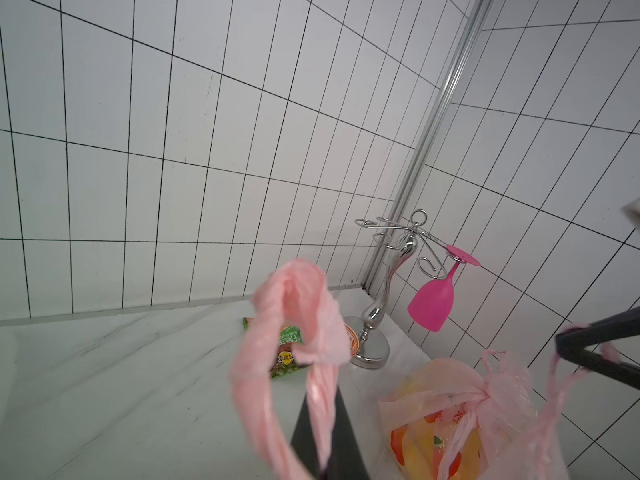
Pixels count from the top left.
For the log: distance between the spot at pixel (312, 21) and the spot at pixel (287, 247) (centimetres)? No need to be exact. 47cm
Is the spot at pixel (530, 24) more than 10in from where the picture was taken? yes
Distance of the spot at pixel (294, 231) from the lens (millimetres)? 726mm
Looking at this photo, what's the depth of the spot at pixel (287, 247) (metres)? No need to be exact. 0.74m
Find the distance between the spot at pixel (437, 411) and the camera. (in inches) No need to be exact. 17in
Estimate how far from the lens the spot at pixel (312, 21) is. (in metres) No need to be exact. 0.52m
